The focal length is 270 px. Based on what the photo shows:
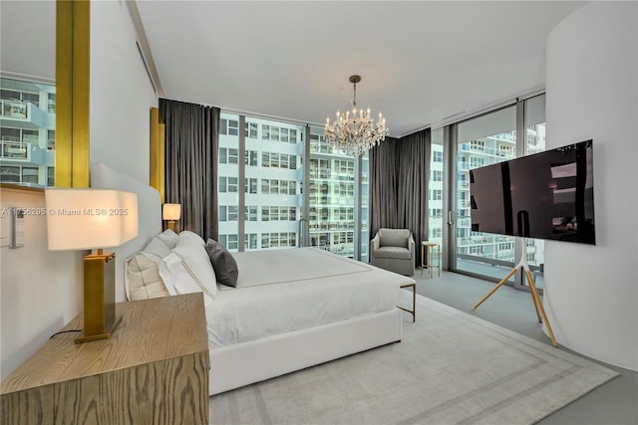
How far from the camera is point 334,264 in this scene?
276cm

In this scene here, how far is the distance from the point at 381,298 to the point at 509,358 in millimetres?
1147

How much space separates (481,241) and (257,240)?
4093 mm

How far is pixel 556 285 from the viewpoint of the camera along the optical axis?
8.48ft

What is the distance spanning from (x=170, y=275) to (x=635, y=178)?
11.3ft

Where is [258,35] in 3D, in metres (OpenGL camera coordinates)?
(-0.60, 1.76, -2.65)

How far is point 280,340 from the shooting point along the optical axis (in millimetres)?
1906

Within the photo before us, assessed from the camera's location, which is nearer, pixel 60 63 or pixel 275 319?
pixel 60 63

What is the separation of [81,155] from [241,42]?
6.86ft

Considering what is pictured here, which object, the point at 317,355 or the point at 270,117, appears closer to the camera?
the point at 317,355

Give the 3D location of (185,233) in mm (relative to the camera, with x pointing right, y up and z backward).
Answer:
(-1437, -226, -2881)

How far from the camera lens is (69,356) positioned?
0.94 metres

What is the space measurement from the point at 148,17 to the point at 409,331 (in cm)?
386

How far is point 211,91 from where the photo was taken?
12.6 ft

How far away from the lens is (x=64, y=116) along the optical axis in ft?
4.21

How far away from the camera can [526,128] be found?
4.04 m

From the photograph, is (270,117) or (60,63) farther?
(270,117)

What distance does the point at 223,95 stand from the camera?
3975mm

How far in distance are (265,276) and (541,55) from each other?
3775 millimetres

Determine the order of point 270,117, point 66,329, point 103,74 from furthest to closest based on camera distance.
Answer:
point 270,117, point 103,74, point 66,329

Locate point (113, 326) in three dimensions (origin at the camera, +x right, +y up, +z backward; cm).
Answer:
(-90, -50, -117)

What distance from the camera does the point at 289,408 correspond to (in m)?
1.65

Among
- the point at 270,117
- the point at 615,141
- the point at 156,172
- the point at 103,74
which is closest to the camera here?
the point at 103,74
